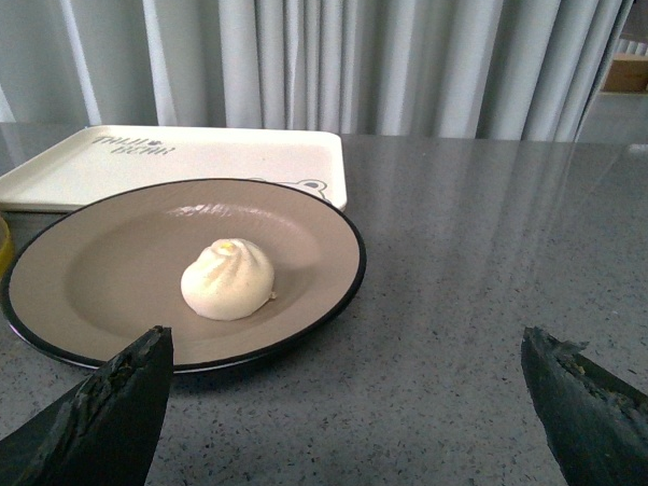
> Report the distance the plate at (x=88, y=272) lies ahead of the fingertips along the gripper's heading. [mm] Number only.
165
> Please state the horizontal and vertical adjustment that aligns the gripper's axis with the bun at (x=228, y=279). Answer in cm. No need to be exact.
left 5; down 7
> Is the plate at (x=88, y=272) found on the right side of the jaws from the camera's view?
no
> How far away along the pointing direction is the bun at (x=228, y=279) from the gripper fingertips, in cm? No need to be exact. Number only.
13
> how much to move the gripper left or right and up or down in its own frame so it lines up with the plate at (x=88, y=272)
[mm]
left 155; down 92
